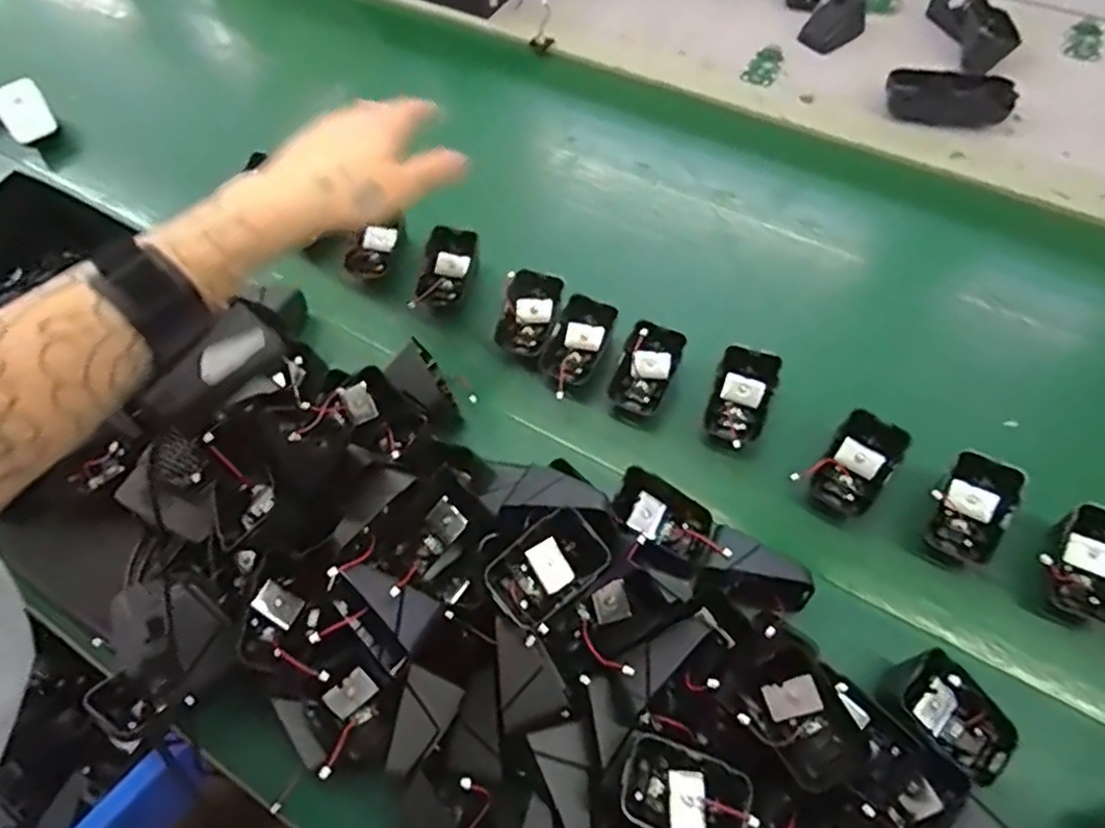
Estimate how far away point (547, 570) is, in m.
0.371
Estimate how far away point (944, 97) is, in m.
0.603
